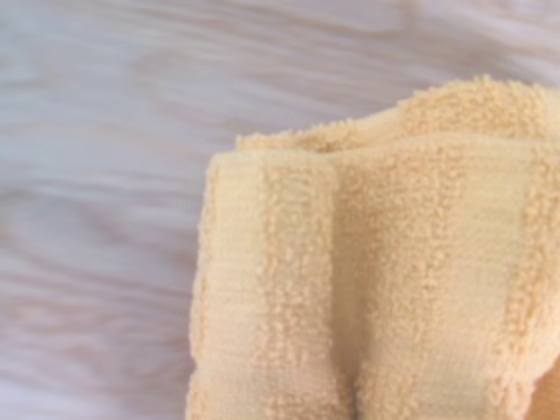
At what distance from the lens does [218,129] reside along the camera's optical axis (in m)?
0.159

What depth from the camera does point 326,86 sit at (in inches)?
6.56

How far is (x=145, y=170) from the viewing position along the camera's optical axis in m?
0.153

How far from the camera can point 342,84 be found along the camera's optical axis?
16.8 centimetres

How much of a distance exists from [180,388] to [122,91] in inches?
3.42

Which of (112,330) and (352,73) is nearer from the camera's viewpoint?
(112,330)

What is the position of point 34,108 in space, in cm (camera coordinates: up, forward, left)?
(2.9, 14.9, 7.1)

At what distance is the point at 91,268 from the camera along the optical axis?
14.7cm

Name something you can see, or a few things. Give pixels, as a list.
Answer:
- towel [375,281]

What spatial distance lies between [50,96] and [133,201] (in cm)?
3.8

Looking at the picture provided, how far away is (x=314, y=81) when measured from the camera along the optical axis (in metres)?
0.166

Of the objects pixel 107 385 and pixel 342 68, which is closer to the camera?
pixel 107 385

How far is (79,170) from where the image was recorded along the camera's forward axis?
0.150m

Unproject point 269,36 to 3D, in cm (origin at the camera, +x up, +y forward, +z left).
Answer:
(5.6, 16.6, 0.6)

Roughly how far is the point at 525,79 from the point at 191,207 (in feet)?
0.395

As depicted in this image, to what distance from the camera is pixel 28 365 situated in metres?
0.142

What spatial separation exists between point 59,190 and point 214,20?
69 millimetres
